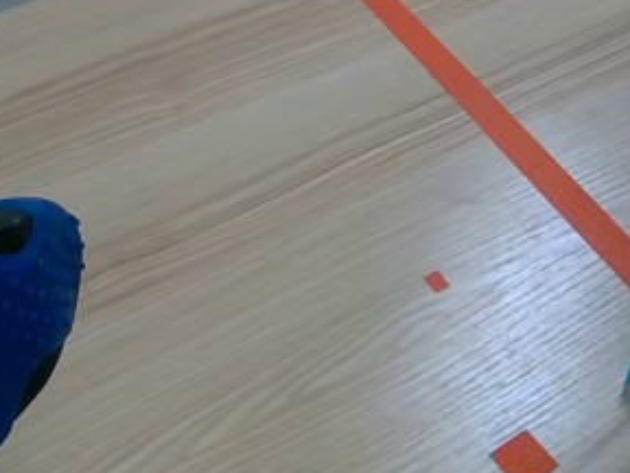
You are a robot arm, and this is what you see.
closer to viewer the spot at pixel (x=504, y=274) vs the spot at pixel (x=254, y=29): the spot at pixel (x=504, y=274)
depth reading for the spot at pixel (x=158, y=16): 514 mm
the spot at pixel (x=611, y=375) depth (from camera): 362 mm
